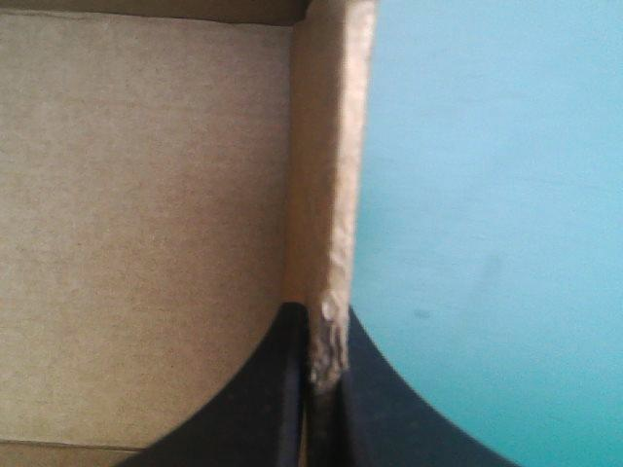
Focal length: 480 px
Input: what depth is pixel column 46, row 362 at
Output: 7.1 inches
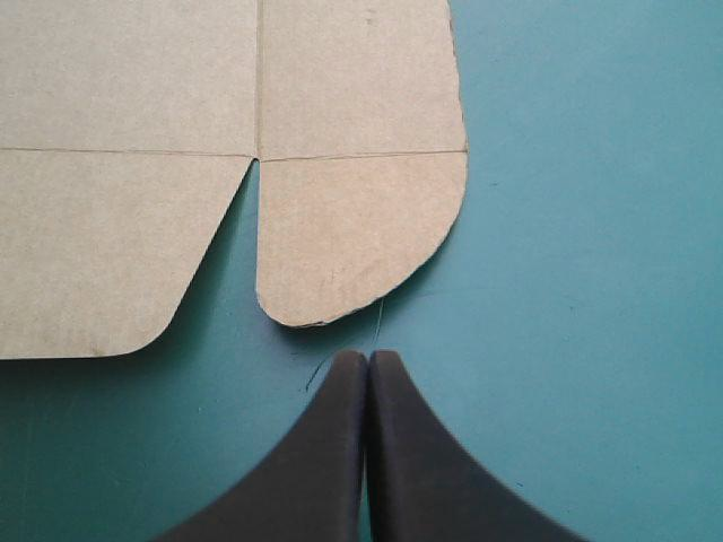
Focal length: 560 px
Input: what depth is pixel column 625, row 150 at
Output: 9.5 inches
